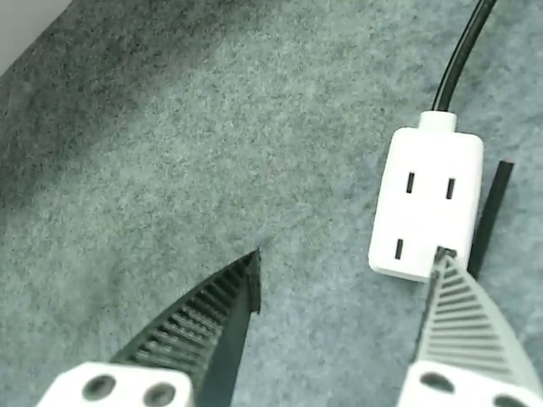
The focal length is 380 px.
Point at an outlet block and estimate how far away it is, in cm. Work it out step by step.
Pixel: (426, 204)
Edge pixels: (414, 279), (444, 112)
Size in the image = √((444 - 414)² + (279 - 112)²) = 170 px
Physical size ≈ 5.9 cm
Depth = focal length · physical size / size in the image = 380 · 5.9 / 170 = 13.2 cm
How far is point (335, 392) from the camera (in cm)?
14.3
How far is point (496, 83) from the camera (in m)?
0.140
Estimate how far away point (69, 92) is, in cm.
22.7
